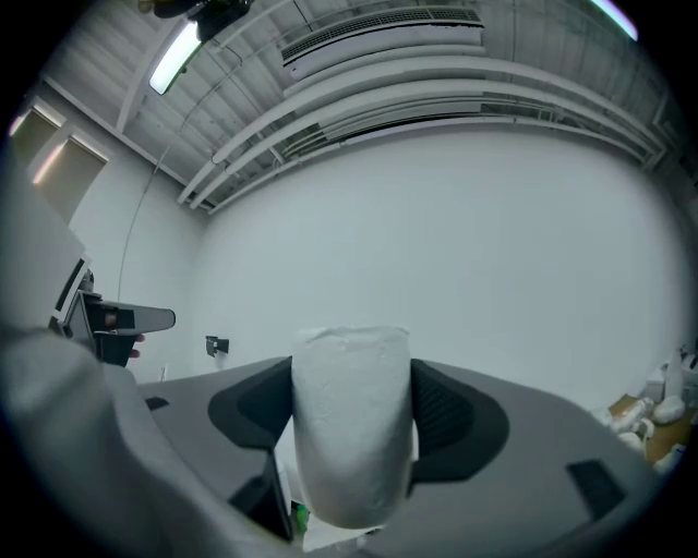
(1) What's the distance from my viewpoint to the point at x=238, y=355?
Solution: About 88.1 centimeters from the camera.
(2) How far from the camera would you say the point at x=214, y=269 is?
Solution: Approximately 128.4 centimeters.
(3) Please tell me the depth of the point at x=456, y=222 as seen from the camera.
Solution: I'd say 67.5 centimeters.
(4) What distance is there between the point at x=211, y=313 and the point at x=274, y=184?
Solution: Close to 127.5 centimeters.
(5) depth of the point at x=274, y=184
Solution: Close to 134.0 centimeters.
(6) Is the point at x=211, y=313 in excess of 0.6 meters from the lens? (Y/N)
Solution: Y.
